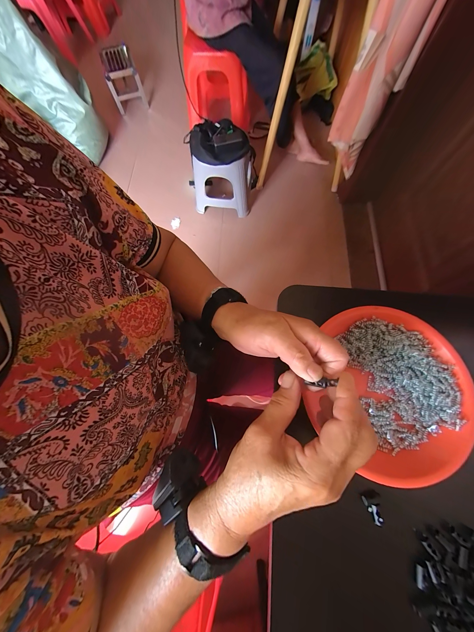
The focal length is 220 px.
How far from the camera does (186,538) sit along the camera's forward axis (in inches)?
7.01

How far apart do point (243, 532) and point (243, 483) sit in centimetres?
4.4

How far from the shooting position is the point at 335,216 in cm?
135.8

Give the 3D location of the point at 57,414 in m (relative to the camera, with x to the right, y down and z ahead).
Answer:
(-0.139, 0.076, 0.167)

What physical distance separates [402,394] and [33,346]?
378mm

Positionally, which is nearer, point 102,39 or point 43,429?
point 43,429

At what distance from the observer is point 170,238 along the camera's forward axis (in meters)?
0.335

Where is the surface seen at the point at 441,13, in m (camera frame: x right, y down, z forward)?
(0.640, -0.945, 0.676)

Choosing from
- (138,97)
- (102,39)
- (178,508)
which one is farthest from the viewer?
(102,39)

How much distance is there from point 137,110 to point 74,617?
216.8 centimetres

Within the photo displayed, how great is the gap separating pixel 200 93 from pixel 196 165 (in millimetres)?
663

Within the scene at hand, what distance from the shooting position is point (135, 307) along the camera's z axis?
230mm

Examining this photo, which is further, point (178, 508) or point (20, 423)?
point (178, 508)

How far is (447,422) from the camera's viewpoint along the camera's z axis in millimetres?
249

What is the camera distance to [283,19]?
1.414 m

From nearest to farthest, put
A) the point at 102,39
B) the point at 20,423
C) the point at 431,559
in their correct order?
1. the point at 20,423
2. the point at 431,559
3. the point at 102,39

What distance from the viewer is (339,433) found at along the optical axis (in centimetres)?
15.0

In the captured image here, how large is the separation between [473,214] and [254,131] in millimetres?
1378

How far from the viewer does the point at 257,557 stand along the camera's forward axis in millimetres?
807

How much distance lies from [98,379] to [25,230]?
0.127 m

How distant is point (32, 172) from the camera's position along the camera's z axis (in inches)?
6.25

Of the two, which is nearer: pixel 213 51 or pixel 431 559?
pixel 431 559

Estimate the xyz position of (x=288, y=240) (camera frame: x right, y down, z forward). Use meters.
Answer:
(0.389, -0.567, 1.631)
